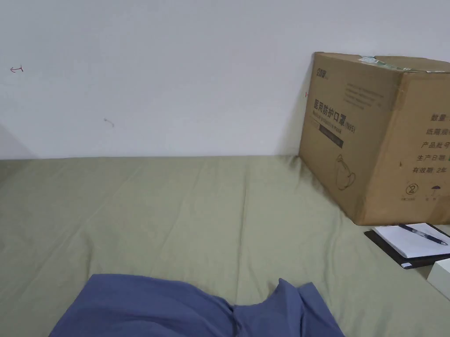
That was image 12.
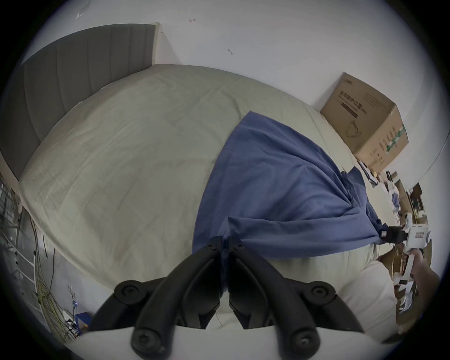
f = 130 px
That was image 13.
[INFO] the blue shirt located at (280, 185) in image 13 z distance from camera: 22.3 centimeters
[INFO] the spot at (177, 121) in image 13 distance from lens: 27.4 centimeters
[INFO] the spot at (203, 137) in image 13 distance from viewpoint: 26.1 centimeters
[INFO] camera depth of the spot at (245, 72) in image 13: 78.9 centimeters
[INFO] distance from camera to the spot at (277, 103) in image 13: 53.5 centimeters
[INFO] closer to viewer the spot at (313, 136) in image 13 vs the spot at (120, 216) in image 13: the spot at (120, 216) in image 13
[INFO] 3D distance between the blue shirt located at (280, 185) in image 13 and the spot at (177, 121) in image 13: 25.7 centimeters
